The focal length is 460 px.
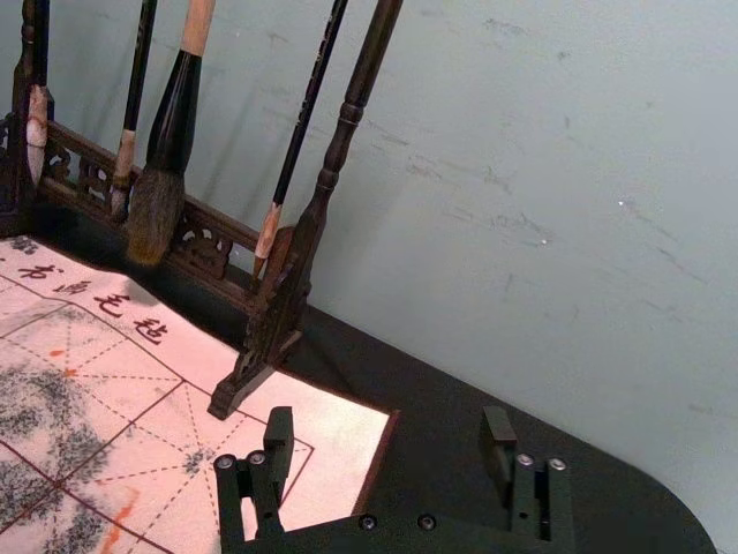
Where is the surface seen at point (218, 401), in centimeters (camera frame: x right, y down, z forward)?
(-9.5, 8.0, 29.1)

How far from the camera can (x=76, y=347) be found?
0.290m

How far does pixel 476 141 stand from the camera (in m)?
0.366

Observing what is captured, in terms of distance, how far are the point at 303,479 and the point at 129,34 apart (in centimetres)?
42.5

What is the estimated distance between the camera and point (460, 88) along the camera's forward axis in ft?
1.172

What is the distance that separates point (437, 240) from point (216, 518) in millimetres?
268

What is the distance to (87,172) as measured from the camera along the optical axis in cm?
34.3

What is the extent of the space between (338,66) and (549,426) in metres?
0.366

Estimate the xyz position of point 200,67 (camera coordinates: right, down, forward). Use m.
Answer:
(-0.099, -0.125, 0.268)

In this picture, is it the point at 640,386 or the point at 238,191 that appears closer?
the point at 640,386

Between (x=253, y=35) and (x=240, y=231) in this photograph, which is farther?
(x=253, y=35)

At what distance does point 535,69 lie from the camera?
339 millimetres

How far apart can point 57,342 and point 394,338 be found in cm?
27.0

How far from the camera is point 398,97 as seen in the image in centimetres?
37.3

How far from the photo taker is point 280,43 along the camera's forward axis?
38.6 cm

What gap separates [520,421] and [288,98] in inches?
13.85

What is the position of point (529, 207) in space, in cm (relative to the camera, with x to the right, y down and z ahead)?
(13.4, -5.7, 37.0)

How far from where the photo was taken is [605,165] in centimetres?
34.5

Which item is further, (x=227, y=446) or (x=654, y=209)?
(x=654, y=209)

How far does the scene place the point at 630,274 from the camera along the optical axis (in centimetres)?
36.3

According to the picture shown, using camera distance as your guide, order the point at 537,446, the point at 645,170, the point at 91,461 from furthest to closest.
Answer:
the point at 537,446 → the point at 645,170 → the point at 91,461

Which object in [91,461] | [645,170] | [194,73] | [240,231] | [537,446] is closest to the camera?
[91,461]

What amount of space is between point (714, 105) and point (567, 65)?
4.06 inches
